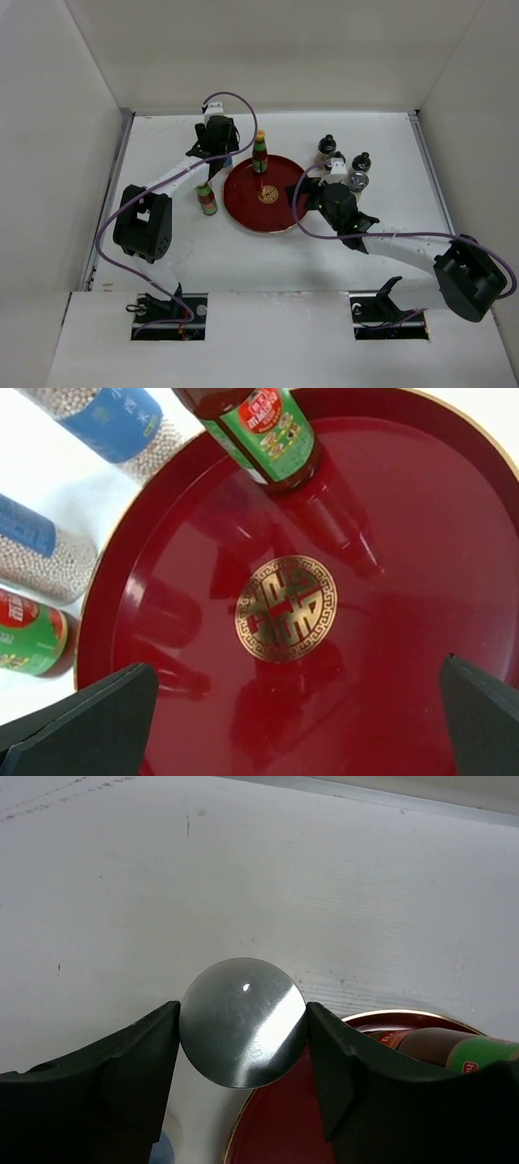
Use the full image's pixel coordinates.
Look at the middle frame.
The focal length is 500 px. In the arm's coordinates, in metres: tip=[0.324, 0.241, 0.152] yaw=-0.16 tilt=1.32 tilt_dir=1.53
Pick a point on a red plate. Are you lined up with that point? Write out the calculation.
Red plate: at (413, 680)
Where the gripper would land if lowered straight down: (408, 736)
Gap right in the picture ≈ 0.005 m
Gap up in the picture ≈ 0.029 m
Picture right, in the arm's axes = (cos(yaw), sin(yaw)) = (cos(-0.16), sin(-0.16)) = (0.987, -0.159)
Picture up, in the arm's axes = (-sin(yaw), cos(yaw)) = (0.159, 0.987)
Move = gap right × picture right + gap up × picture up = 0.005 × (0.987, -0.159) + 0.029 × (0.159, 0.987) = (0.010, 0.028) m
Target = tip + move = (0.324, 0.241) + (0.010, 0.028) = (0.334, 0.269) m
Distance to move = √(0.010² + 0.028²) = 0.030 m
Lined up (within 0.02 m)? 0.030 ≥ 0.02, so no
